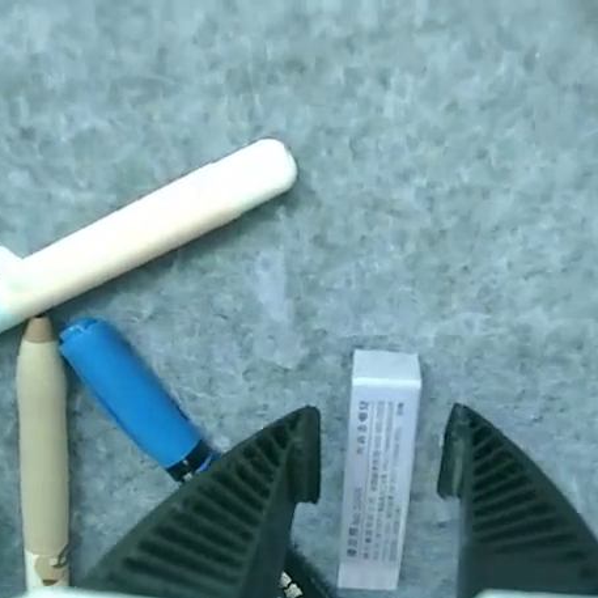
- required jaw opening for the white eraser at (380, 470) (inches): 0.6
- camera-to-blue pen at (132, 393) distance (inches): 5.5
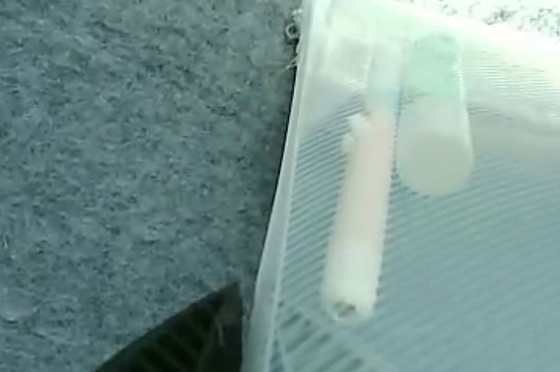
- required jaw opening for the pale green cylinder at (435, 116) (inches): 0.7
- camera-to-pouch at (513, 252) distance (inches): 7.1
